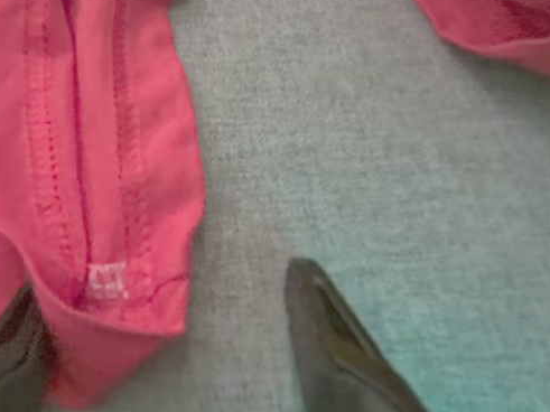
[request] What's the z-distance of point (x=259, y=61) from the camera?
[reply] 5.1 inches from the camera.
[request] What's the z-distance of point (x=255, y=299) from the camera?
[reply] 3.9 inches from the camera.
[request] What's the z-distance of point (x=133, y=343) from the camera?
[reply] 3.4 inches from the camera.
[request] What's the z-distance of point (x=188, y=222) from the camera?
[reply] 4.0 inches from the camera.
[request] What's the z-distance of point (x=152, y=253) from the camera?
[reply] 3.8 inches from the camera.
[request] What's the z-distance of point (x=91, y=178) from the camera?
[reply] 4.0 inches from the camera.
